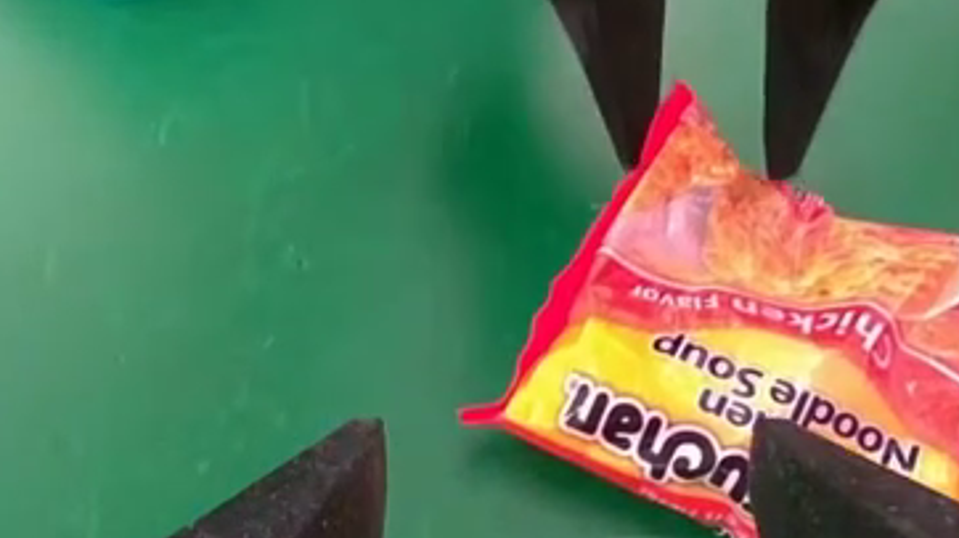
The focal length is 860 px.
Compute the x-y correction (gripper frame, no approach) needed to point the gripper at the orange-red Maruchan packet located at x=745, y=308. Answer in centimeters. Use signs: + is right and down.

5.5, 2.1

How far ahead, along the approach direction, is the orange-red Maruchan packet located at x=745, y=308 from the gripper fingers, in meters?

0.112

